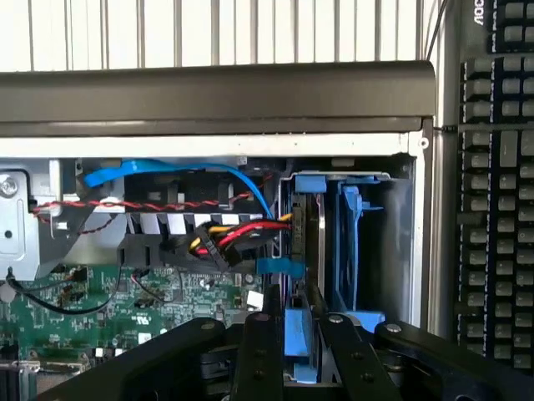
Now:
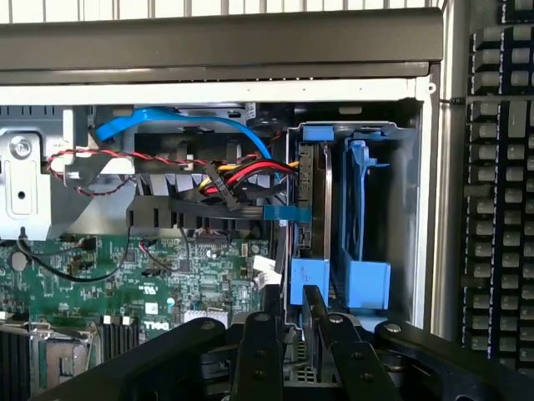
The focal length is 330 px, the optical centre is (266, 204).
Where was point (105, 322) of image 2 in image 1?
[97, 354]
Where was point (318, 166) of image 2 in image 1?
[311, 217]
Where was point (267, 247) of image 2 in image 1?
[261, 277]
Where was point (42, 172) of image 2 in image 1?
[29, 211]
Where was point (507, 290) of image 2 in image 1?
[501, 318]
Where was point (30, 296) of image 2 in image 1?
[19, 327]
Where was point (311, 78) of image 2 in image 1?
[304, 133]
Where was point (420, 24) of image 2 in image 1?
[412, 79]
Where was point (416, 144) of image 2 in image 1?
[410, 193]
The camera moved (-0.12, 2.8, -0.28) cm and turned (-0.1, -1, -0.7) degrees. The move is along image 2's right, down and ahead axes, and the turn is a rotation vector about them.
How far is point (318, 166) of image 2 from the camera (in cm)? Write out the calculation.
In image 1: (311, 217)
Lens distortion: small
With the camera's turn undone = (311, 217) rotated by (0.1, 1, 0.7) degrees = (317, 217)
Disparity in y = 217 − 166 = 51 px
Pixels from centre = 217 − 204 = 13 px
Depth = (focal length × move down − pixels from centre × move ahead) / disparity = (330 × 2.8 − 13 × (-0.28)) / 51 = (924 − (-3.64)) / 51 = 927.64 / 51 = 18.2 cm
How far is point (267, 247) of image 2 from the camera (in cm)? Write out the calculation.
In image 1: (261, 277)
Lens distortion: small
With the camera's turn undone = (261, 277) rotated by (0.1, 1, 0.7) degrees = (266, 276)
Disparity in y = 276 − 247 = 29 px
Pixels from centre = 276 − 204 = 72 px
Depth = (focal length × move down − pixels from centre × move ahead) / disparity = (330 × 2.8 − 72 × (-0.28)) / 29 = (924 − (-20.16)) / 29 = 944.16 / 29 = 32.6 cm
